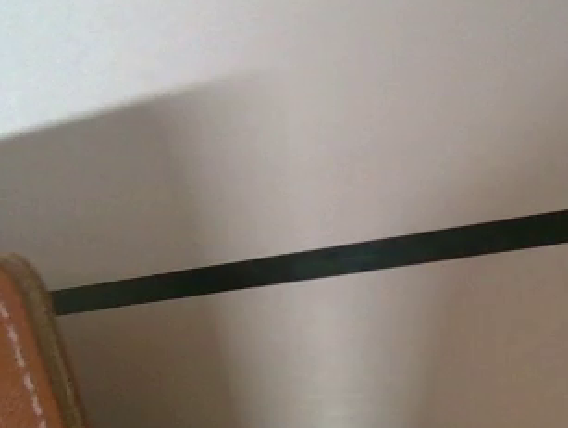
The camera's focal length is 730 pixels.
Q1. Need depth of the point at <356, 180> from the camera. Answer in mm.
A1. The camera is 95 mm from the point at <356, 180>.

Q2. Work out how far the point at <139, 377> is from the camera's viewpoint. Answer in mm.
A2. I'd estimate 114 mm.

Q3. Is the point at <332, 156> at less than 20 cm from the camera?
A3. Yep.

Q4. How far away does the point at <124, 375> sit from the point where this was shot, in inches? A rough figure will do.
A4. I'd say 5 in.

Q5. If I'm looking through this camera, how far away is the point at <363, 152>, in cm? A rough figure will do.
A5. Close to 9 cm.

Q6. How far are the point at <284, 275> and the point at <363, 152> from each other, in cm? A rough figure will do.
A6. 2 cm or so.

